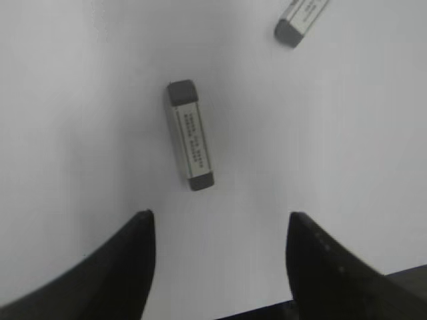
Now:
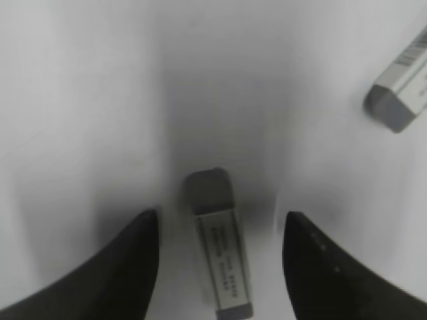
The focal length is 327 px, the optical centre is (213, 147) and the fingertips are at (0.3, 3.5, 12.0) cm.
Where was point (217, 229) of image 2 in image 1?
[188, 116]
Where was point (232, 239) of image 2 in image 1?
[197, 123]
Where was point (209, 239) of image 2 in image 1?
[183, 122]
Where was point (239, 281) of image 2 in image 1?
[204, 154]
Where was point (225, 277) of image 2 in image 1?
[194, 151]
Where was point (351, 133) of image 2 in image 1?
[268, 53]
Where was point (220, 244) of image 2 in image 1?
[190, 127]
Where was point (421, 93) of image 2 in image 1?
[304, 20]
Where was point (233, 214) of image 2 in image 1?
[197, 105]
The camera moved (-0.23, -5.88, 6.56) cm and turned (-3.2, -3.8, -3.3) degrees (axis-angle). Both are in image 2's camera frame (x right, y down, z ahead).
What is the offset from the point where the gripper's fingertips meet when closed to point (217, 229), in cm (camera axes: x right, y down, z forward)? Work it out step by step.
Match in image 1: (188, 116)
Lens distortion: small
With the camera's turn undone = (188, 116) rotated by (3.2, 3.8, 3.3) degrees = (212, 97)
Parallax in y = 97 - 229 = -132 px
Pixels from centre = 97 - 147 = -50 px
Depth = (focal length * move down - pixels from centre * move ahead) / parallax = (327 * (-5.88) - (-50) * 6.56) / (-132) = (-1922.76 - (-328)) / (-132) = -1594.76 / (-132) = 12.1 cm
Right of the camera = (x - centre x) * depth / focal length = (217 - 213) * 12.1 / 327 = 0.1 cm
Down from the camera = (y - centre y) * depth / focal length = (229 - 147) * 12.1 / 327 = 3.0 cm
Offset = (right, down, depth) - fingertips = (0.1, 3.0, 12.1) - (0.3, 3.5, 12.0) = (-0.2, -0.5, 0.1) cm
If I closed now, would that point be between the fingertips? yes
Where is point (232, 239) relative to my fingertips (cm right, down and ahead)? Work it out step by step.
Match in image 1: (197, 123)
Lens distortion: small
With the camera's turn undone = (197, 123) rotated by (3.2, 3.8, 3.3) degrees = (221, 104)
Parallax in y = 104 - 239 = -135 px
Pixels from centre = 104 - 147 = -43 px
Depth = (focal length * move down - pixels from centre * move ahead) / parallax = (327 * (-5.88) - (-43) * 6.56) / (-135) = (-1922.76 - (-282.08)) / (-135) = -1640.68 / (-135) = 12.2 cm
Right of the camera = (x - centre x) * depth / focal length = (232 - 213) * 12.2 / 327 = 0.7 cm
Down from the camera = (y - centre y) * depth / focal length = (239 - 147) * 12.2 / 327 = 3.4 cm
Offset = (right, down, depth) - fingertips = (0.7, 3.4, 12.2) - (0.3, 3.5, 12.0) = (0.4, -0.1, 0.2) cm
If I closed now, would that point be between the fingertips? yes
